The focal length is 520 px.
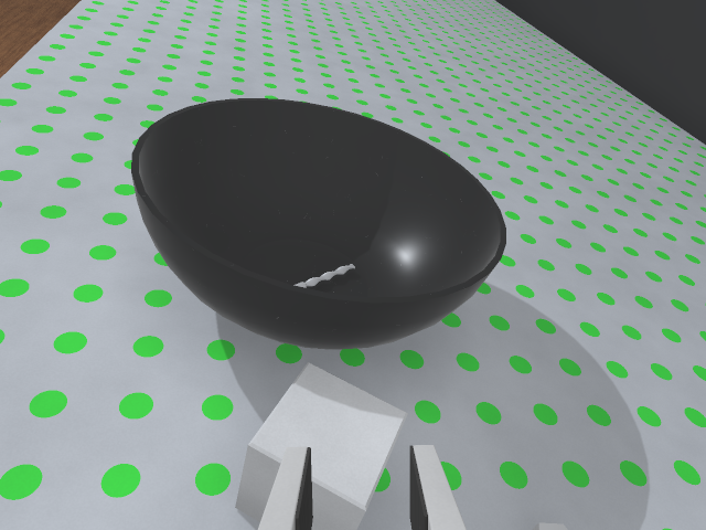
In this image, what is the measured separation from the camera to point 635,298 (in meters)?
0.37

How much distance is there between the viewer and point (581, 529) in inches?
8.56

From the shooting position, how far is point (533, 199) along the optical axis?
1.519 ft

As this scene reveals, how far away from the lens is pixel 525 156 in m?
0.54

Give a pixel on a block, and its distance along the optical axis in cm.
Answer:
(337, 442), 17.3 cm

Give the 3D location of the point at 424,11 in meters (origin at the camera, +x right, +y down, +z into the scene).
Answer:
(0.142, -0.504, 1.036)

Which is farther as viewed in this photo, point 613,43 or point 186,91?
point 613,43

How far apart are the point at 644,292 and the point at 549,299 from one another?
0.09m

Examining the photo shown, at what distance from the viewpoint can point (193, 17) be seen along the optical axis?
0.64 metres

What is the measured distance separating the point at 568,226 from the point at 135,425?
366 millimetres

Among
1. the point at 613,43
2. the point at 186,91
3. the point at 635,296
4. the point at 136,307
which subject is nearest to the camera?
the point at 136,307

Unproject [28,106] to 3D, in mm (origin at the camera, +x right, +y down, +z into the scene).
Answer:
(-237, -115, 379)

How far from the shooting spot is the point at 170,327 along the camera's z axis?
24.9cm

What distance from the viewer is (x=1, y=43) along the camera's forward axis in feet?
7.32

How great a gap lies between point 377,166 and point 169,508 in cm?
22.8

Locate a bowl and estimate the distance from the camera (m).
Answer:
(313, 220), 0.335 m

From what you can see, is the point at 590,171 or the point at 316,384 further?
the point at 590,171

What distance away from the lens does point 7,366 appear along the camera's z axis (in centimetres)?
21.3

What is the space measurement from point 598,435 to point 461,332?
85 mm
